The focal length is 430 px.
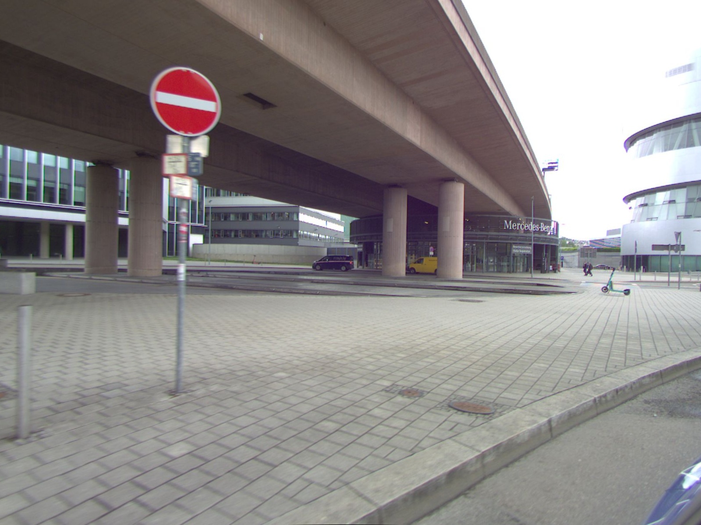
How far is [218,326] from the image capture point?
712 centimetres

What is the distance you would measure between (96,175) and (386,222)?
21.6m

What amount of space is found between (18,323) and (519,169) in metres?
43.9

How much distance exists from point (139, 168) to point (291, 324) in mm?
23537

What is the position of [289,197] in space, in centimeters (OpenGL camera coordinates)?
(-649, 676, -4628)

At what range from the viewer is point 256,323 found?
24.8 feet

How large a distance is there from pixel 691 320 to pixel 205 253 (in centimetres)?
6568

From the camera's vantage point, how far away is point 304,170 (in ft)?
135

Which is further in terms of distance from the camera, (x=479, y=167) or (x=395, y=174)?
(x=479, y=167)

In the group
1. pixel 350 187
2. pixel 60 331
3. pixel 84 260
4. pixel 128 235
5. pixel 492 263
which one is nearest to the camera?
pixel 60 331

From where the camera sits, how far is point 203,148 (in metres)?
4.03

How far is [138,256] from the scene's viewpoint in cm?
2669

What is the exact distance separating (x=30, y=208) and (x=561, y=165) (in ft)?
217

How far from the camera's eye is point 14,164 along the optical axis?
4738 cm

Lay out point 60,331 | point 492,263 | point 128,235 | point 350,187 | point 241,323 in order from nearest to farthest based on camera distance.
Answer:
point 60,331
point 241,323
point 128,235
point 350,187
point 492,263

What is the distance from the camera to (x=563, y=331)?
318 inches

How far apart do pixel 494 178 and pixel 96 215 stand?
3658 centimetres

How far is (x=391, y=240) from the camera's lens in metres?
36.1

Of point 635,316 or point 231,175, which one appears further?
point 231,175

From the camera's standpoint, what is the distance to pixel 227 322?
740cm

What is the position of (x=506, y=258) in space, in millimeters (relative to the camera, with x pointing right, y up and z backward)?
(21354, 501, -59906)

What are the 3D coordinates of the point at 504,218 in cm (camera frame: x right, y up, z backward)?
(2355, 655, -6672)

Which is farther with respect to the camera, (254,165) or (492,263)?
(492,263)
